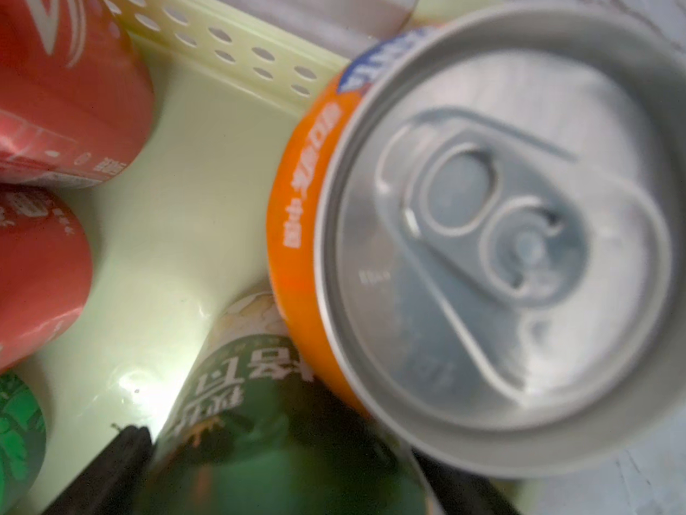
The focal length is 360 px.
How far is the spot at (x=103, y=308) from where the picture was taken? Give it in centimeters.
About 14.3 cm
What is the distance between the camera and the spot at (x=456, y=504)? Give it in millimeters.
About 81 mm
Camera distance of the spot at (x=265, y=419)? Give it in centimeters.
About 6.7 cm
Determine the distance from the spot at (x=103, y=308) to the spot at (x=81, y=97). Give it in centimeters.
About 9.5 cm
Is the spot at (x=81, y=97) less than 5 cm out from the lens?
No
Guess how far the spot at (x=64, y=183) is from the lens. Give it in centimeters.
About 11.0 cm
